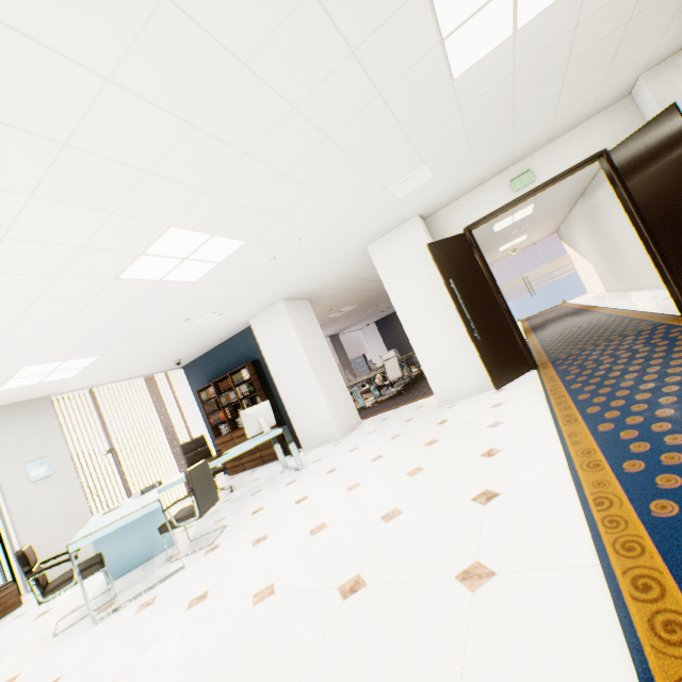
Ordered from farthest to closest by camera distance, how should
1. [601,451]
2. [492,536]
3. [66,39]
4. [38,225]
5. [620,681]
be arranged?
[38,225], [601,451], [492,536], [66,39], [620,681]

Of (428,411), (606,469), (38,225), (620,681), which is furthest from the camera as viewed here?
(428,411)

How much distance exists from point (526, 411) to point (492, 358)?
64.0 inches

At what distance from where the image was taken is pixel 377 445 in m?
4.94

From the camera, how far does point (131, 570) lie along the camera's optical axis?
4207 mm

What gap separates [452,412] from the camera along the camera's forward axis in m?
4.94

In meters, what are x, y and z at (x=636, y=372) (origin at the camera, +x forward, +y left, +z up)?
(3.36, -2.92, -0.31)

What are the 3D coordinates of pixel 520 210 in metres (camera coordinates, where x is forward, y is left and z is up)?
(8.26, -4.35, 3.16)

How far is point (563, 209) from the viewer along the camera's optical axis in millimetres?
10539

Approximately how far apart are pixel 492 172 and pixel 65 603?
26.3ft

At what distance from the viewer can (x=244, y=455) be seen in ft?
25.5

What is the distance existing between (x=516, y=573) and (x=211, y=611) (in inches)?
83.7

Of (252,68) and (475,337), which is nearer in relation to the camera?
(252,68)

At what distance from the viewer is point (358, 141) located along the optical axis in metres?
3.04

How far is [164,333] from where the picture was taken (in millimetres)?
5789

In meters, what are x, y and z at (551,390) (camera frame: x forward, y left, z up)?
(3.96, -2.44, -0.58)

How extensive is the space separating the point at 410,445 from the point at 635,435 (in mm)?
2357

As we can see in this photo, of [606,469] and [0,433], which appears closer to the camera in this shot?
[606,469]

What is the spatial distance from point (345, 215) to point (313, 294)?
10.8ft

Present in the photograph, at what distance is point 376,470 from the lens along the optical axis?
3.90 meters

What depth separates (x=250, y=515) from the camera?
4.31 meters

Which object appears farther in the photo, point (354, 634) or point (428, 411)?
point (428, 411)

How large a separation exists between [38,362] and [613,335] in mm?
8448
